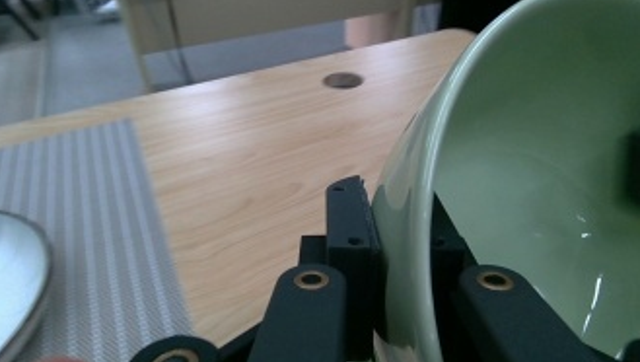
Of the spot at pixel x=119, y=143 and the spot at pixel x=246, y=287, is the latter farther from the camera?
nope

How far is the spot at pixel x=119, y=143 to the spot at pixel x=323, y=108 in cm? A rough figure will do.
21 centimetres

Can you tell how much farther the camera is from the spot at pixel x=4, y=24 than from the spot at pixel x=489, y=232 in cm? A rough figure will do.
297 centimetres

what is distance between the spot at pixel x=41, y=108 and the spot at pixel x=489, y=232
Measure in cm. A rough figure will do.
233 centimetres

Which is more close to camera, the spot at pixel x=41, y=108 or the spot at pixel x=323, y=108?
the spot at pixel x=323, y=108

